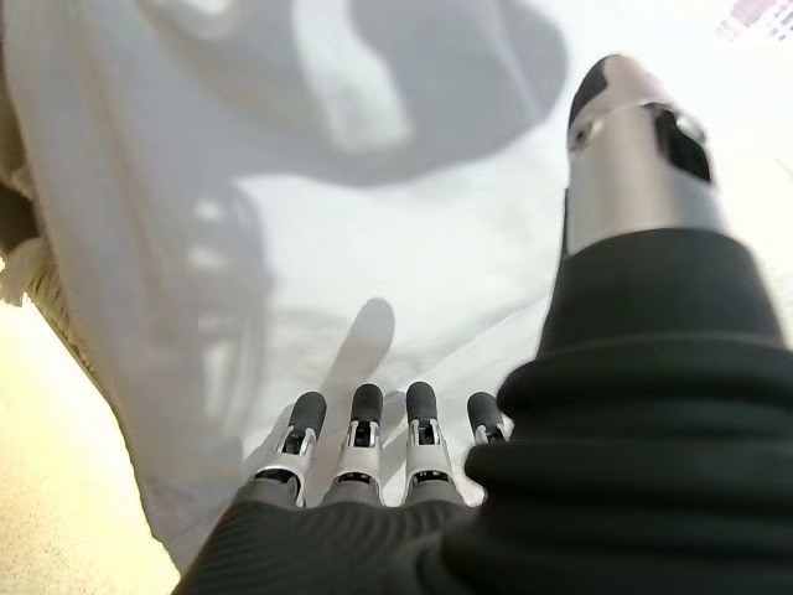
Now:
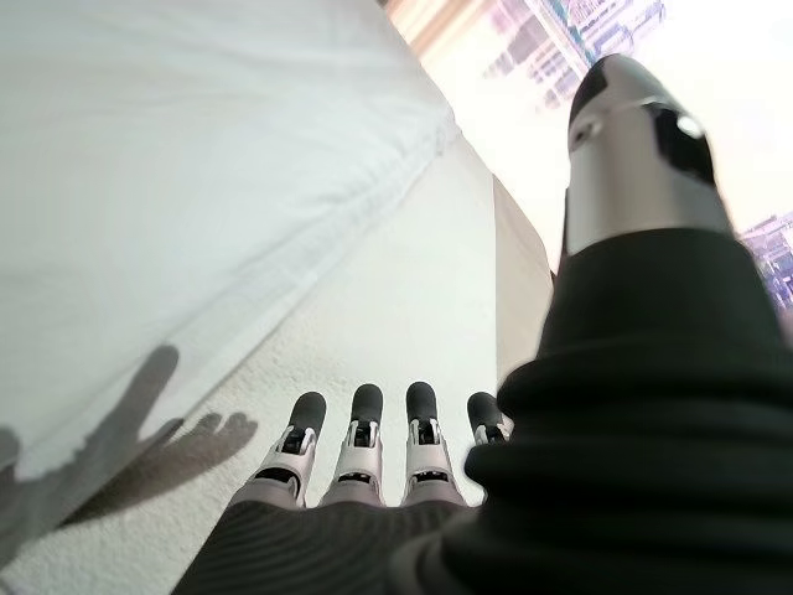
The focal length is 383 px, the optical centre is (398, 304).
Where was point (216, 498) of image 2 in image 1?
hidden
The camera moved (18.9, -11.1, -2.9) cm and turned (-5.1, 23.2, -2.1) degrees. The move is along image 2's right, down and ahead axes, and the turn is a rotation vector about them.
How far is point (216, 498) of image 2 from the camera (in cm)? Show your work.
Match in image 1: hidden, so can't triangulate
Estimated depth ~ 24.3 cm
